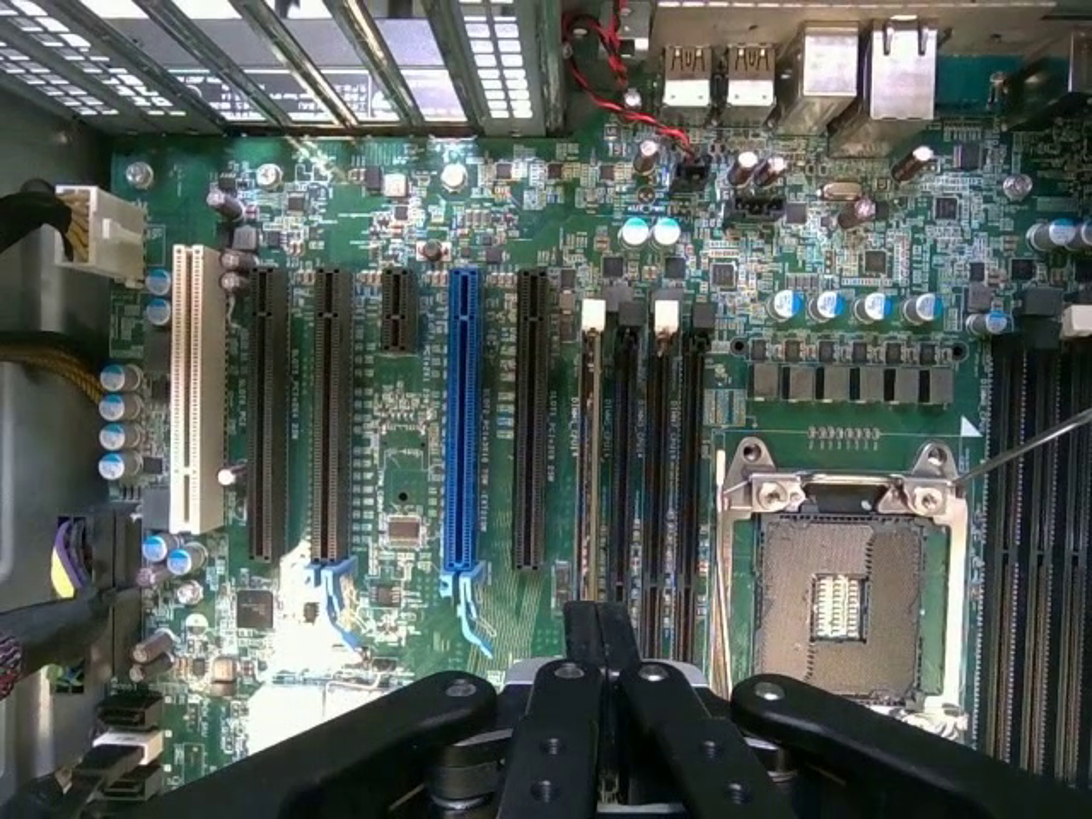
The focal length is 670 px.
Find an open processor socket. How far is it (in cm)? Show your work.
Location: (840, 589)
Edge pixels: (717, 583), (964, 590)
Size in pixels = √((964 - 717)² + (590 - 583)²) = 247 px
True size ≈ 7.7 cm
Depth = focal length × true size / size in pixels = 670 × 7.7 / 247 = 20.9 cm
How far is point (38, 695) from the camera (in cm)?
20.2
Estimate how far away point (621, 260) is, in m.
0.206
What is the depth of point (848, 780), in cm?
9.2
